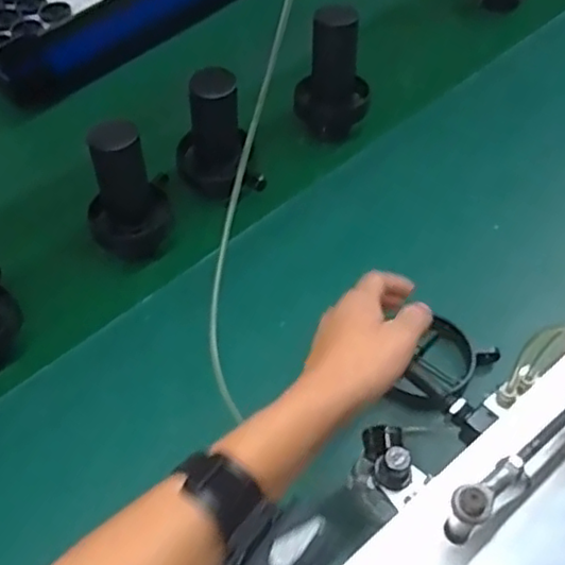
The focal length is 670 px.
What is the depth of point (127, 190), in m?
0.727
